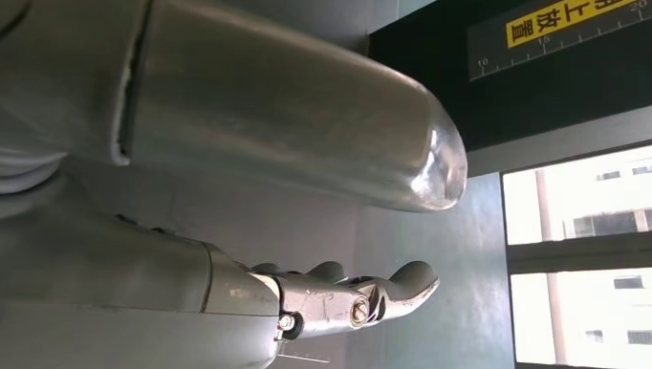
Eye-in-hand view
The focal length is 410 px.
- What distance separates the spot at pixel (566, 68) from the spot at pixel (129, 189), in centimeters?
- Best guess: 21.5 centimeters.
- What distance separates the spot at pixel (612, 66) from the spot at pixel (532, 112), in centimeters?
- Best guess: 4.0 centimeters.
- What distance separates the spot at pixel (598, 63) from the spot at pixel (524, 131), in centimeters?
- Best guess: 4.7 centimeters.
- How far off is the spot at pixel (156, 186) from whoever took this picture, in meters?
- 0.161 meters, roughly.
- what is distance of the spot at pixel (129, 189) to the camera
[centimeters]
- Roughly 15.6 centimeters.
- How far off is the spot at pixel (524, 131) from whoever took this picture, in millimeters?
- Its depth is about 212 millimeters.
